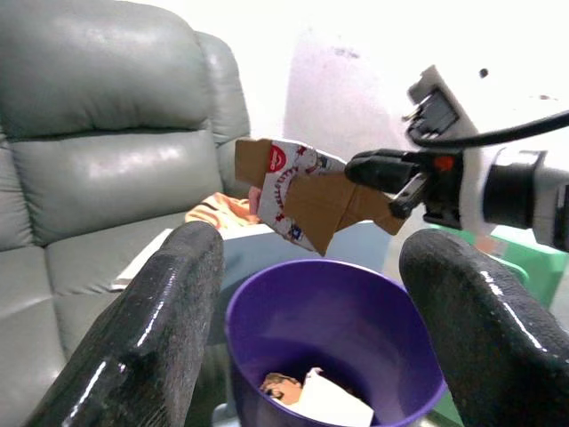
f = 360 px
(1) Measure how much further back point (42, 42) is relative to point (364, 263). Reply in plain English.
Solution: Relative to the camera, point (42, 42) is deeper than point (364, 263) by 196 mm.
(2) Measure how much further back point (540, 181) is relative to point (504, 297). Reply in plain English.
Solution: Relative to the camera, point (540, 181) is deeper than point (504, 297) by 124 mm.
(3) Measure how much further back point (30, 116) is relative to point (507, 277). Reply in plain English.
Solution: Relative to the camera, point (30, 116) is deeper than point (507, 277) by 806 mm.
(4) please estimate depth for point (456, 202)
Reply in plain English.
Solution: Point (456, 202) lies at roughly 224 mm from the camera.
